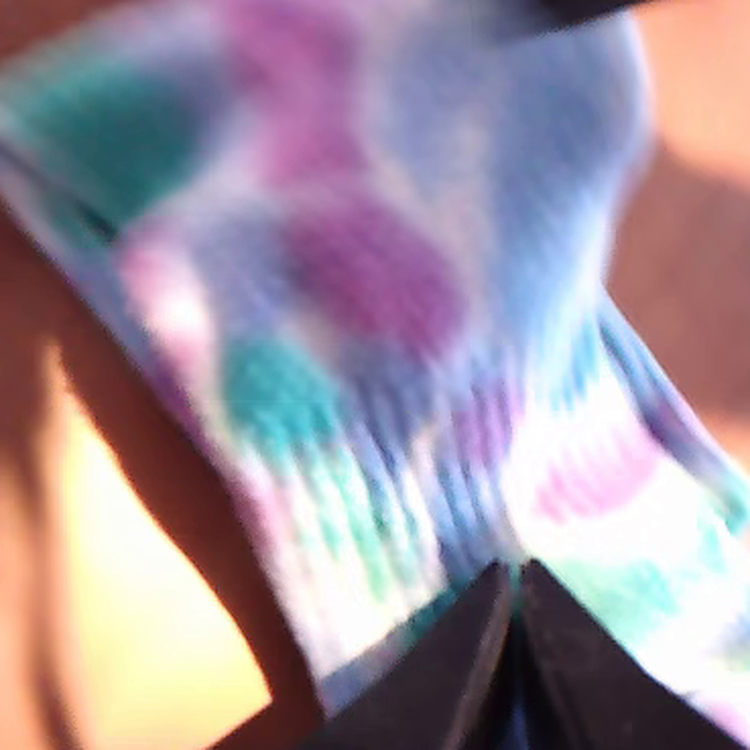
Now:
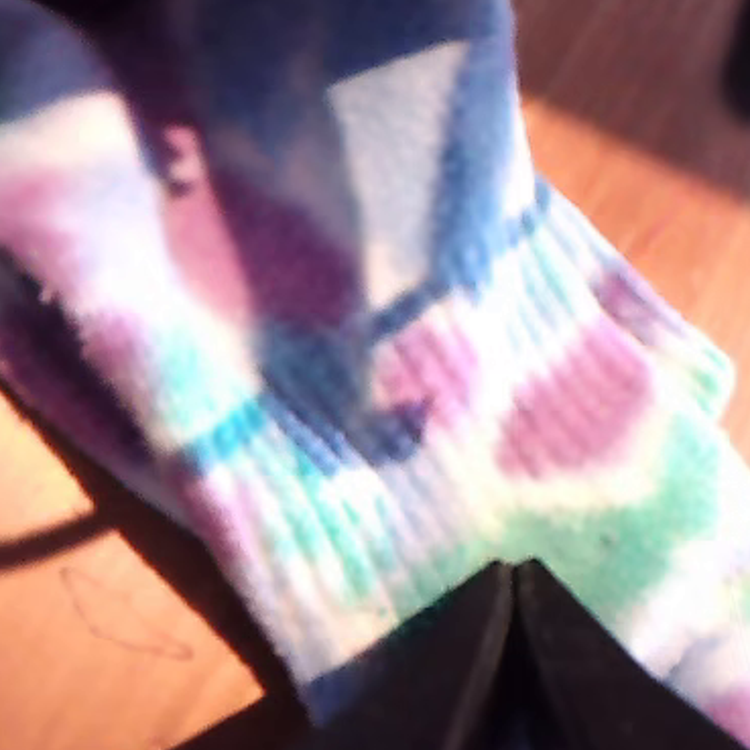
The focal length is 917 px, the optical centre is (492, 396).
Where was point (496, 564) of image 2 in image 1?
moved
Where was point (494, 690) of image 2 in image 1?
on the gripper
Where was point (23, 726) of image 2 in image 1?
out of view
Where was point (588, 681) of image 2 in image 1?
on the gripper
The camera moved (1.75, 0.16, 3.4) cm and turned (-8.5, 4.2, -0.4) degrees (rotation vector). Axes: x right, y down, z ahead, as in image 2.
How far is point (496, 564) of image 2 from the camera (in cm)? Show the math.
In image 1: it moved, so can't triangulate
Estimated depth ≈ 12.9 cm
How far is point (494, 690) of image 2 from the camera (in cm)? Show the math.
In image 1: it moves with the camera, so can't triangulate
Estimated depth ≈ 10.4 cm
